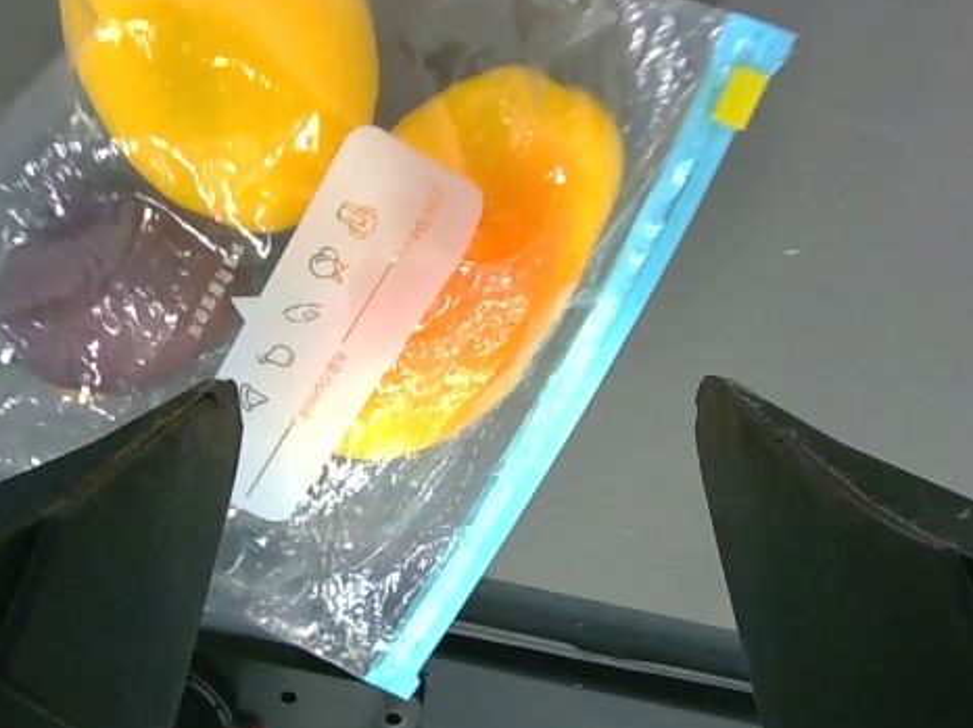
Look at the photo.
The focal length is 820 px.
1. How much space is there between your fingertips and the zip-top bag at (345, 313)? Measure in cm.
5.1 centimeters.
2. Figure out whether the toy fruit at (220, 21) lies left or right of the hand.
Left.
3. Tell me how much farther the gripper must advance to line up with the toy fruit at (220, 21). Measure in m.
0.065 meters.
